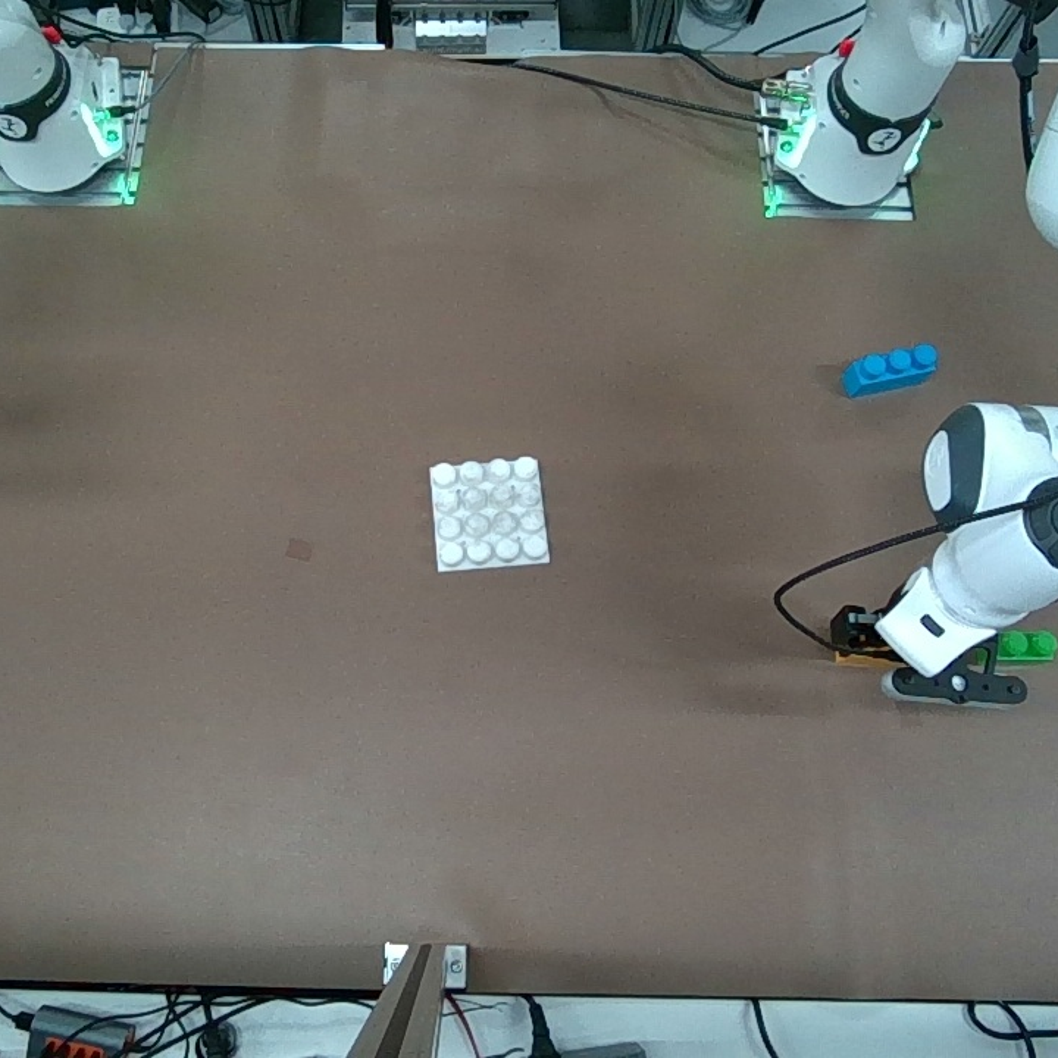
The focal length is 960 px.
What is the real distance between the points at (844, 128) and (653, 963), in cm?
98.3
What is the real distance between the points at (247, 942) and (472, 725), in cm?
31.8
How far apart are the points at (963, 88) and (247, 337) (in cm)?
103.6
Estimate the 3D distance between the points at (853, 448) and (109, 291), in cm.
94.3
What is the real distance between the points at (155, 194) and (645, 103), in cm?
67.6
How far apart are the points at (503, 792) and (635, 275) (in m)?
0.668
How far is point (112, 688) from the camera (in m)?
1.057
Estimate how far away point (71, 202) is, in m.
1.272
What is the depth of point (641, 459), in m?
1.148
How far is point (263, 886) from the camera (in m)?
0.992
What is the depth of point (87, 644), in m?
1.074
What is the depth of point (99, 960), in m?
0.968
